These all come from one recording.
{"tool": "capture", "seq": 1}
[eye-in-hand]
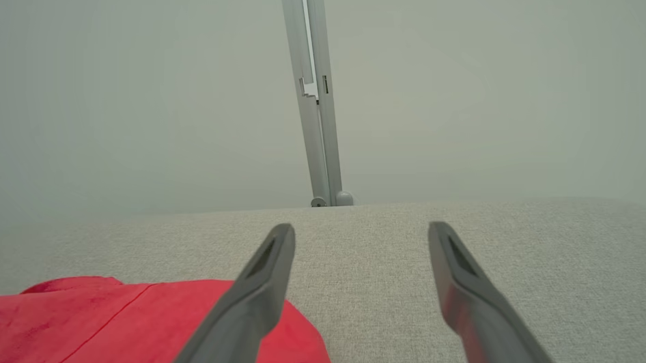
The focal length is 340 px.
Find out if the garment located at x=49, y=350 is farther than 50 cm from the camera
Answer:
no
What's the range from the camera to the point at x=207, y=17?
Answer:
66.8 cm
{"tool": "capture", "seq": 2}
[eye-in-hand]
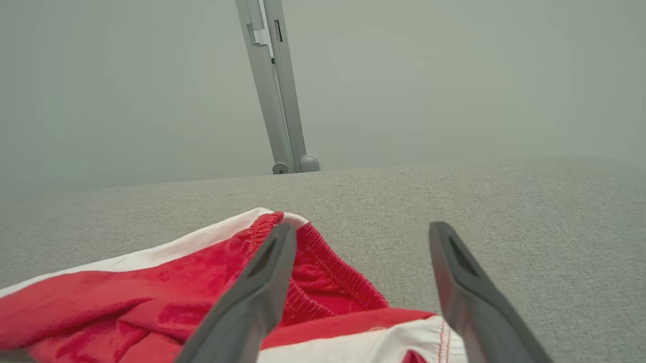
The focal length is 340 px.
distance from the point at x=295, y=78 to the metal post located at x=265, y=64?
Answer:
5.6 cm
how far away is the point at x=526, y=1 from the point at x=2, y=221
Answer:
78.7 cm
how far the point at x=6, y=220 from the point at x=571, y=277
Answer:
56.1 cm
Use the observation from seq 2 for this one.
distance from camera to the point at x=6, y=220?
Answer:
39.5 cm
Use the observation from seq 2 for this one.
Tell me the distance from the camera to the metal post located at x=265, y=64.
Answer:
63.3 cm
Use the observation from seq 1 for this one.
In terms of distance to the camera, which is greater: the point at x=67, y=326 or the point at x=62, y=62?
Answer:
the point at x=62, y=62
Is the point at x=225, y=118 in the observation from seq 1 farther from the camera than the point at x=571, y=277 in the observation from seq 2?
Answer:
yes
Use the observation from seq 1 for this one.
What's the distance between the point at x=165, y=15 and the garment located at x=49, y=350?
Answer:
62.8 cm
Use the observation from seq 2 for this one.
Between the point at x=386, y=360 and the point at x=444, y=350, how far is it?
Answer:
2.6 cm
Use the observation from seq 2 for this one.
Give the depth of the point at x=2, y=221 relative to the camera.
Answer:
39.3 cm
